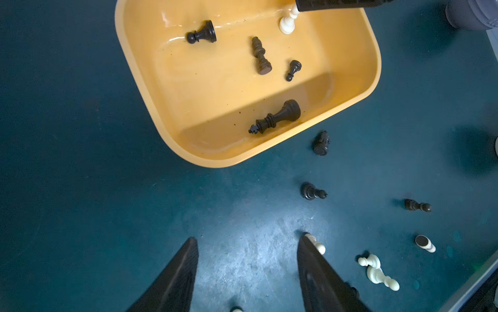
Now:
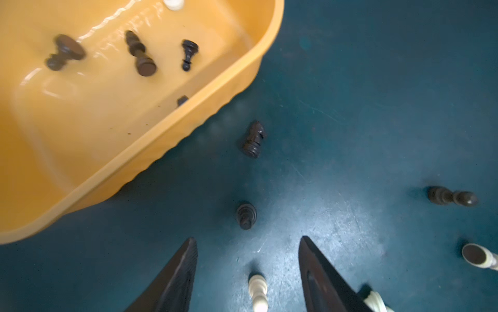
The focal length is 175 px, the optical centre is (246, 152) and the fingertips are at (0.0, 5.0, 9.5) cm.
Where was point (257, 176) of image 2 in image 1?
[318, 168]
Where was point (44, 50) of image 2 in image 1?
[189, 25]
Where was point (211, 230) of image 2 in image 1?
[283, 197]
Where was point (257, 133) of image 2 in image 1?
[326, 139]
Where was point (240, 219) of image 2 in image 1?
[307, 193]
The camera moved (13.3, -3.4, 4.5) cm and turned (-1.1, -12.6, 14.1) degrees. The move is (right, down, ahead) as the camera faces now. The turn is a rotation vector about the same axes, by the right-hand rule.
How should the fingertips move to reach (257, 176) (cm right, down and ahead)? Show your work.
Match in image 1: (318, 168)
Lens distortion: small
Without the rotation = (318, 168) rotated by (1.1, 12.6, -14.1) degrees = (370, 141)
Shift in x = 370 - 257 = 113 px
Pixels from centre = 370 - 246 = 124 px
Depth = (focal length * move right - pixels from centre * move ahead) / shift = (175 * 13.3 - 124 * 4.5) / 113 = (2327.5 - 558) / 113 = 1769.5 / 113 = 15.7 cm
Right of the camera ≈ 0.9 cm
Down from the camera ≈ 2.0 cm
From the fingertips = (right, down, depth) - fingertips = (0.9, 2.0, 15.7) - (0.0, 5.0, 9.5) = (0.9, -3.0, 6.2) cm
Is that point where the fingertips would close? no
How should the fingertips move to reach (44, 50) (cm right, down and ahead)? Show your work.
Match in image 1: (189, 25)
Lens distortion: small
Without the rotation = (189, 25) rotated by (1.1, 12.6, -14.1) degrees = (201, 40)
Shift in x = 201 - 44 = 157 px
Pixels from centre = 201 - 246 = -45 px
Depth = (focal length * move right - pixels from centre * move ahead) / shift = (175 * 13.3 - (-45) * 4.5) / 157 = (2327.5 - (-202.5)) / 157 = 2530 / 157 = 16.1 cm
Right of the camera ≈ -18.7 cm
Down from the camera ≈ -8.8 cm
From the fingertips = (right, down, depth) - fingertips = (-18.7, -8.8, 16.1) - (0.0, 5.0, 9.5) = (-18.7, -13.8, 6.6) cm
Is that point where the fingertips would close? no
